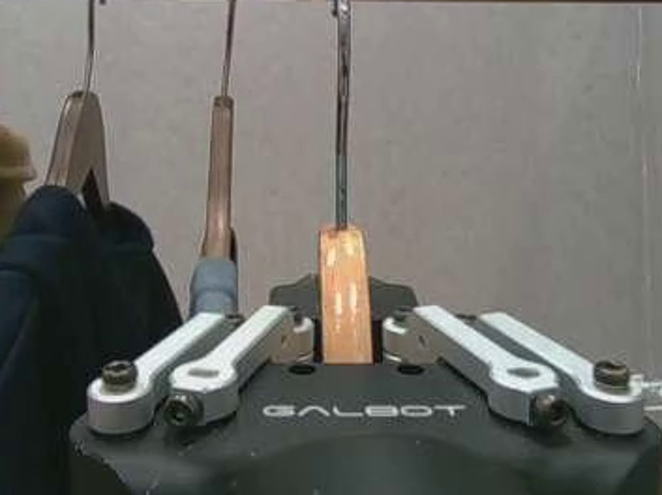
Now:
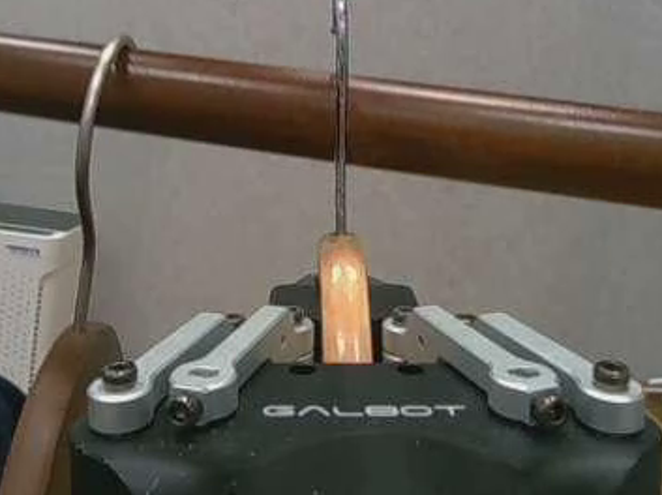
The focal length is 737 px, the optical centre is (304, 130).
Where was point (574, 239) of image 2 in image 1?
[505, 263]
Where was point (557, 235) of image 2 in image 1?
[490, 261]
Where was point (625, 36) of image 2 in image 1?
[526, 83]
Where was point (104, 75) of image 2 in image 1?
out of view
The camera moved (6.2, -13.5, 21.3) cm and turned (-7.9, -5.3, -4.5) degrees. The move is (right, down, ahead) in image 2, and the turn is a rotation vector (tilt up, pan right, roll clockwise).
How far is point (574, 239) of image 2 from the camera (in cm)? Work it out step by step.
Match in image 1: (505, 263)
Lens distortion: small
Corrected for the turn = (505, 263) rotated by (7.9, 5.3, 4.5) degrees = (569, 181)
Parallax in y = 181 - 239 = -58 px
Pixels from centre = 181 - 130 = 51 px
Depth = (focal length * move down - pixels from centre * move ahead) / parallax = (737 * (-13.5) - 51 * 21.3) / (-58) = (-9949.5 - 1086.3) / (-58) = -11035.8 / (-58) = 190.3 cm
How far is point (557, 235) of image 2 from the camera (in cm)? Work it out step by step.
Match in image 1: (490, 261)
Lens distortion: small
Corrected for the turn = (490, 261) rotated by (7.9, 5.3, 4.5) degrees = (554, 177)
Parallax in y = 177 - 235 = -58 px
Pixels from centre = 177 - 130 = 47 px
Depth = (focal length * move down - pixels from centre * move ahead) / parallax = (737 * (-13.5) - 47 * 21.3) / (-58) = (-9949.5 - 1001.1) / (-58) = -10950.6 / (-58) = 188.8 cm
